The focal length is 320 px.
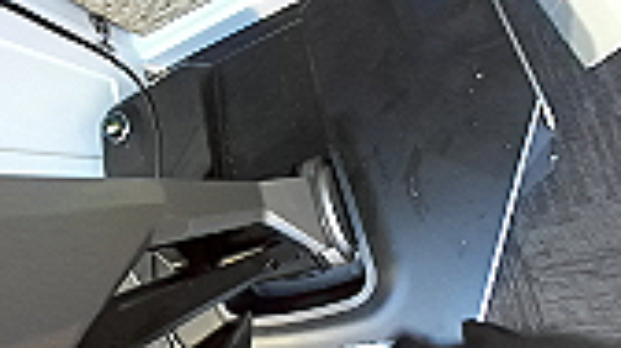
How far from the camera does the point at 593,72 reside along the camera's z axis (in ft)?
1.855

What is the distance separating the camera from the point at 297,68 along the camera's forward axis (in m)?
0.512

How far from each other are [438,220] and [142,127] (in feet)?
1.629

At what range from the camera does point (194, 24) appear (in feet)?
2.547

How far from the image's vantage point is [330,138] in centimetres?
43.1

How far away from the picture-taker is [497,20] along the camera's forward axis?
37.8 cm

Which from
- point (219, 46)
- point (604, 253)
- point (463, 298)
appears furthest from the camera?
point (219, 46)

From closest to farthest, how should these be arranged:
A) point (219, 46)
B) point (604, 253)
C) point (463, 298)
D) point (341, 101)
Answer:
point (463, 298) < point (341, 101) < point (604, 253) < point (219, 46)

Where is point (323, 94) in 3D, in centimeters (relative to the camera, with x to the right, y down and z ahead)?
(3.0, -11.4, 44.7)

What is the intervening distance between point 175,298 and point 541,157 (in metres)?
0.409

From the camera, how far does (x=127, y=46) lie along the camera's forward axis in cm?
78.4

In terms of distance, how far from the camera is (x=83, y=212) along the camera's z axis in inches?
4.97

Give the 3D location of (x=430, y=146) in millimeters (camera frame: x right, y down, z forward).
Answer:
(154, -37, 385)

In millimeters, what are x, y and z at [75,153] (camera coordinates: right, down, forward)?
(-428, -44, 608)

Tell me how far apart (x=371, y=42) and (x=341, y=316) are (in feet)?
1.157

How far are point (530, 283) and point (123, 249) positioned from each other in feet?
2.266

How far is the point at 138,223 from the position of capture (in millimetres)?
148

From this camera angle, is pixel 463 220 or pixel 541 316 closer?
pixel 463 220

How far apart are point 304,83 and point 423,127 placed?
0.650ft

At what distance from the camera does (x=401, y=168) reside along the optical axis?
394mm

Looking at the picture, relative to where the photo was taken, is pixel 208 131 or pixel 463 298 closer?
pixel 463 298

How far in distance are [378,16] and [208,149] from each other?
0.312 meters
